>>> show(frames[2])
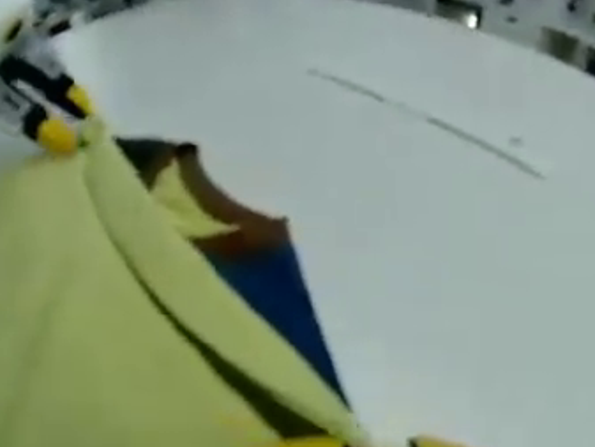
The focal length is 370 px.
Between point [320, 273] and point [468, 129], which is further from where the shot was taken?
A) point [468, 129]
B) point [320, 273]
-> A
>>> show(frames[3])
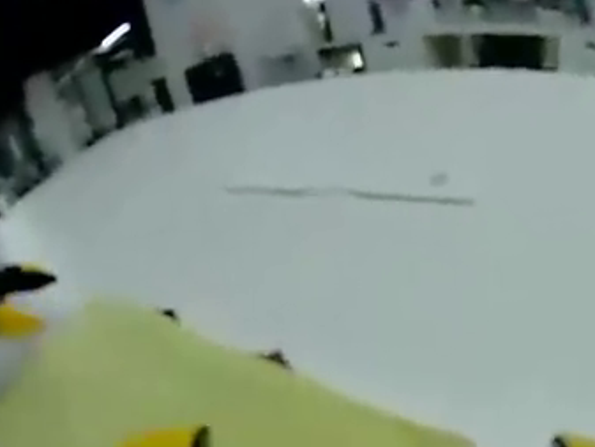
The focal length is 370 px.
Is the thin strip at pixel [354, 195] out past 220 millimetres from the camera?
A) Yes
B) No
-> A
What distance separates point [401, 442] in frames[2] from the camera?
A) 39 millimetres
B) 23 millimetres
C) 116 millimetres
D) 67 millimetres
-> C
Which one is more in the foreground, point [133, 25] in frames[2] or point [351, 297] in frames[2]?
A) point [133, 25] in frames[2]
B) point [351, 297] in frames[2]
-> B
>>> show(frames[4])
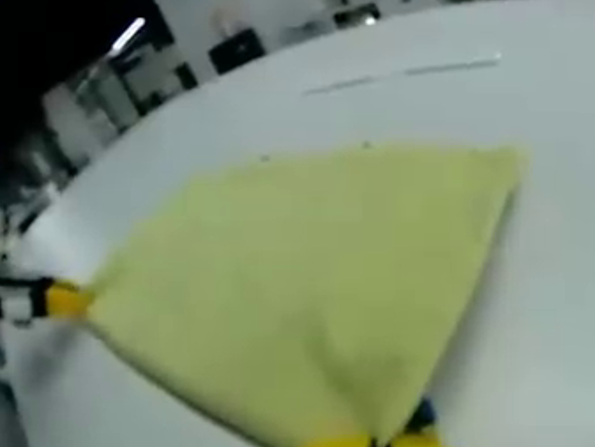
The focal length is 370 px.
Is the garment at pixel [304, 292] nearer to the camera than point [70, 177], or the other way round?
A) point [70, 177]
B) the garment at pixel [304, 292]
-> B
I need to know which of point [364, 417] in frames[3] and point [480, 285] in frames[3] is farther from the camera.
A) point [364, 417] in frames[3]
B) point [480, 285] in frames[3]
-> B
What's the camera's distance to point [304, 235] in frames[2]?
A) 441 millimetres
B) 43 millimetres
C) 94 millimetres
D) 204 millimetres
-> D
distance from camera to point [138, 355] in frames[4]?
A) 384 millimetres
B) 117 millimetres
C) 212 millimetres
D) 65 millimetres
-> C
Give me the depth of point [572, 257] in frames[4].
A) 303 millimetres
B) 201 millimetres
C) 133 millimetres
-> C
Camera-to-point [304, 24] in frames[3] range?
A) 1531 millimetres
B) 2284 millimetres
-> B
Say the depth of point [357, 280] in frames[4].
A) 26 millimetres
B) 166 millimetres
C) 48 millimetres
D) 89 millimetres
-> B
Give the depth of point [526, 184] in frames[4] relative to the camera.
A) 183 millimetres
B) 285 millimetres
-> A
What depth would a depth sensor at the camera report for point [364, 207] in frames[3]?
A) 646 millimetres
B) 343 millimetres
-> B
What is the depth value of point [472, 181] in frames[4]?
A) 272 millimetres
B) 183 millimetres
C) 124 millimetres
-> B
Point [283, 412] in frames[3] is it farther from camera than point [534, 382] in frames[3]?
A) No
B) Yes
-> B
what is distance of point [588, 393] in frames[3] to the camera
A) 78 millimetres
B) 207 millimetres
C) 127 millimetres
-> C
